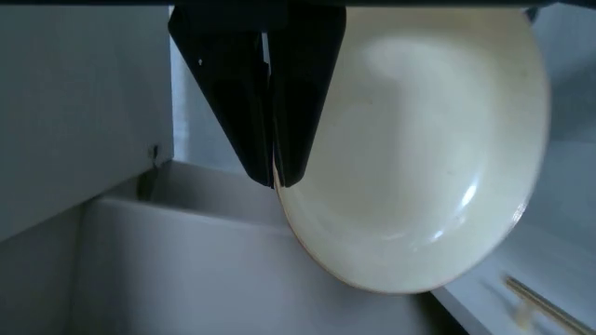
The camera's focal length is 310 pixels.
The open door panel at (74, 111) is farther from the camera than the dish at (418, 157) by 146 millimetres.
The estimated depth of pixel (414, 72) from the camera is 162 millimetres.
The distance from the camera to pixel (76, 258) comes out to 355 millimetres.
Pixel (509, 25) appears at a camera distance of 140 millimetres.
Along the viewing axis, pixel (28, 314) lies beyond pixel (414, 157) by 116 millimetres.
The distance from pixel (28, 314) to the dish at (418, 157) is 369 millimetres.
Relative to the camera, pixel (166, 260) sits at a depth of 393 millimetres.
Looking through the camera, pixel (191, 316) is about 417 millimetres away.
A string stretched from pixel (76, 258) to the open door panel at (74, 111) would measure 172 millimetres.
